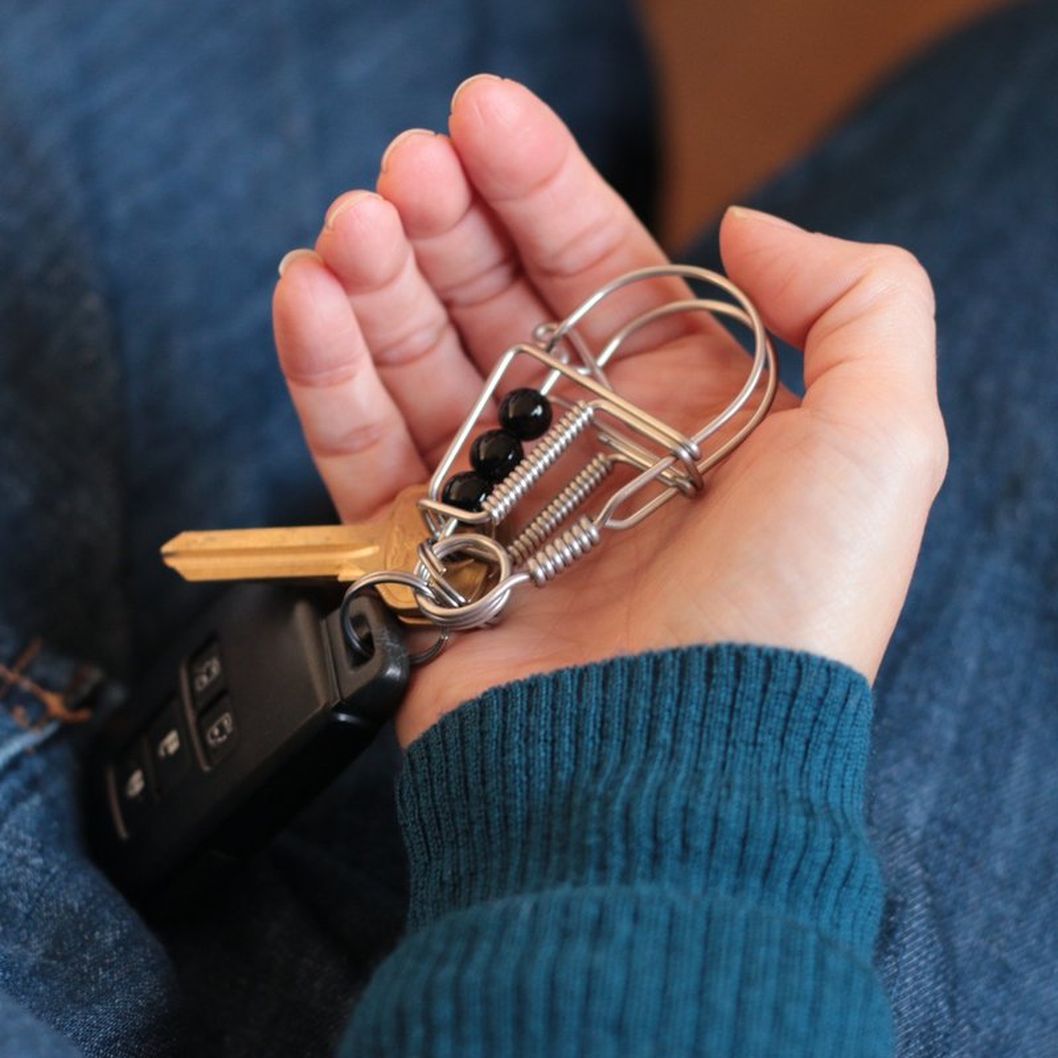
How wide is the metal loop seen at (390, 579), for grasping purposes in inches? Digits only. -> 0.7
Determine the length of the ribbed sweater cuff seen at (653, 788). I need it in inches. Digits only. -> 2.7
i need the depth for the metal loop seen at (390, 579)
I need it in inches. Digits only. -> 11.1
